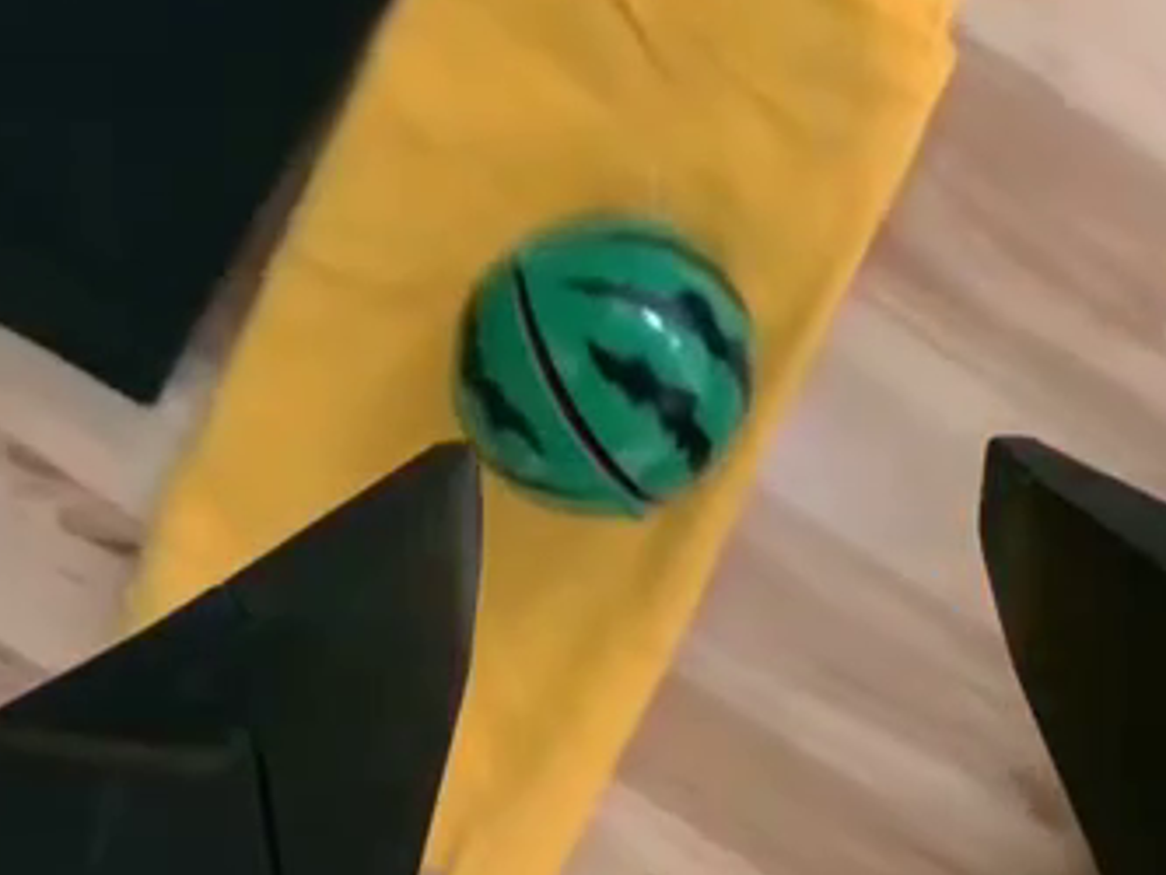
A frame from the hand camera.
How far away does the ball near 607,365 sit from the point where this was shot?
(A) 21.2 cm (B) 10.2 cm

(A) 21.2 cm

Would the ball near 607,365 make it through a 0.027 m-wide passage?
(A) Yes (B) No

(B) No

